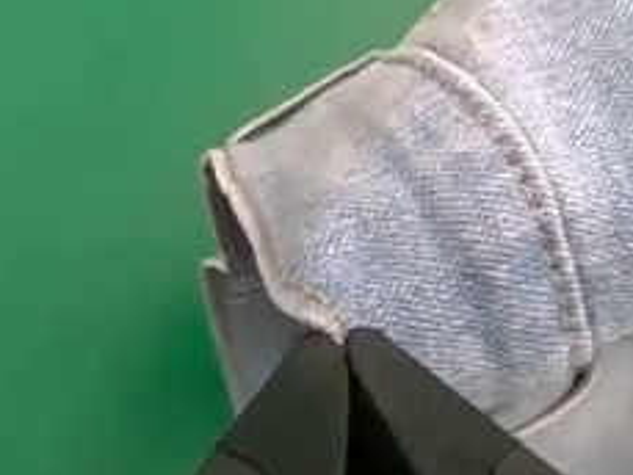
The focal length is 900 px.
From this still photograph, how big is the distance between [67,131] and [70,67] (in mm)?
24

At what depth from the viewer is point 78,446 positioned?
11.81 inches

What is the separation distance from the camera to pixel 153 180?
1.053 feet

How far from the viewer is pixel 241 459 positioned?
7.0 cm

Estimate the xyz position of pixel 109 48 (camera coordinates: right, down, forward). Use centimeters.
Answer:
(-7.7, -7.0, 32.6)

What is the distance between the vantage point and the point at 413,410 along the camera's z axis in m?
0.082

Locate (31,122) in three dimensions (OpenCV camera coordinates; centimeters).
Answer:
(-10.3, -4.1, 31.6)

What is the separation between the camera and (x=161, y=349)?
12.24 inches

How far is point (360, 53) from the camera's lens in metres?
0.345

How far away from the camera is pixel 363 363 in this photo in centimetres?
9.3

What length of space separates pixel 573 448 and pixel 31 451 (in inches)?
7.31

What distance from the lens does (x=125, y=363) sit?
0.308 m

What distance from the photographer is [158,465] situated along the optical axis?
304 millimetres

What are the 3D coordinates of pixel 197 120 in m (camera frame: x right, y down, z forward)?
(-0.044, -0.043, 0.328)

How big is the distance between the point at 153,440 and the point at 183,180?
93mm
